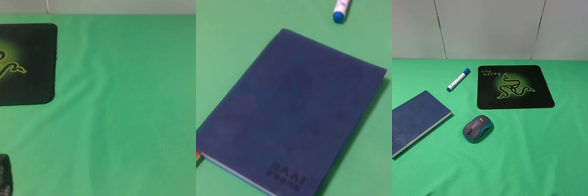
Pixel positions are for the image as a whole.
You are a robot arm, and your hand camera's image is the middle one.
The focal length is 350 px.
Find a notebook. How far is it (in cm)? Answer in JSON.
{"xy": [289, 114], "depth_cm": 41.1}
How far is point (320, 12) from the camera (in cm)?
50.8
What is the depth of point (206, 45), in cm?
48.1
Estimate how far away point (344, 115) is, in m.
0.409
